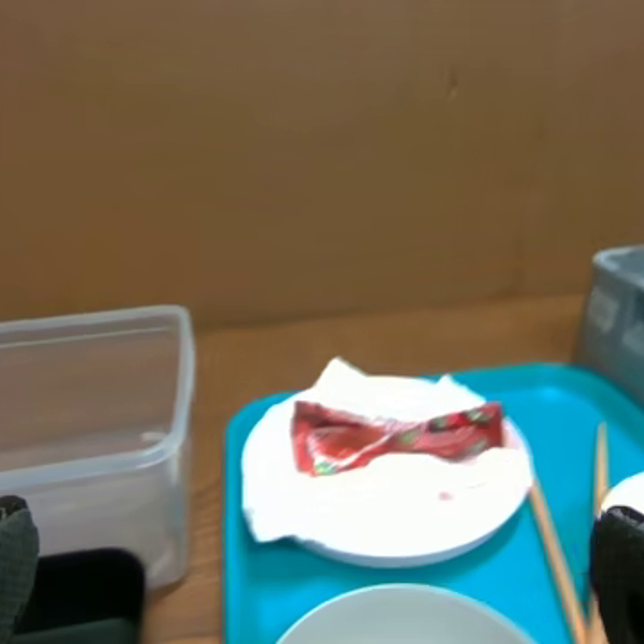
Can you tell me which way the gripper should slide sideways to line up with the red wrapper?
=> Right.
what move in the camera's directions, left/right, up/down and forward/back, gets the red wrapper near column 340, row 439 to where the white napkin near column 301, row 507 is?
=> Left 1.0 in, then down 1.5 in, then back 0.9 in.
